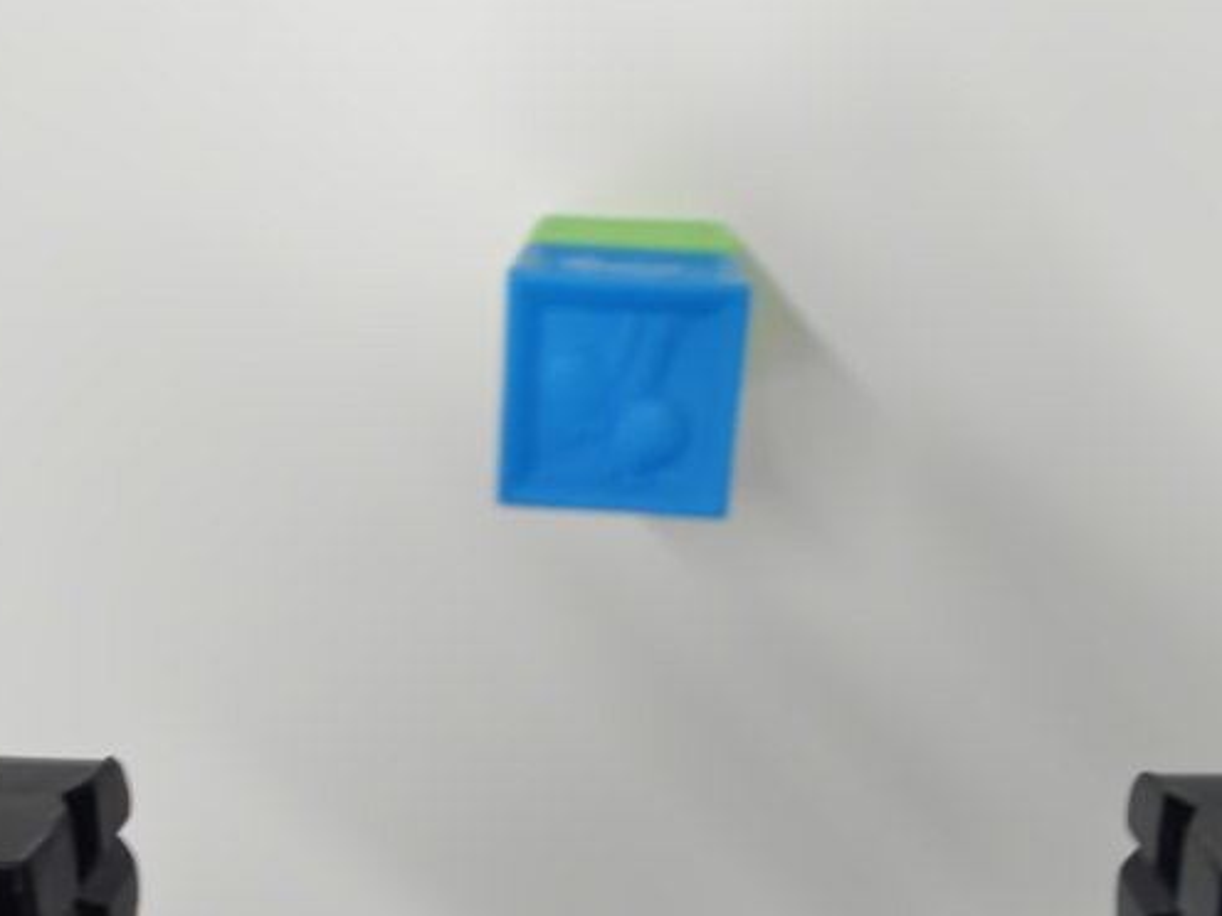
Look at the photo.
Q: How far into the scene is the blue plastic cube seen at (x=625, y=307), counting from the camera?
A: The blue plastic cube seen at (x=625, y=307) sits about 27.3 centimetres away.
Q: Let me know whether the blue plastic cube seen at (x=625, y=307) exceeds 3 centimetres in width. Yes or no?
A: Yes
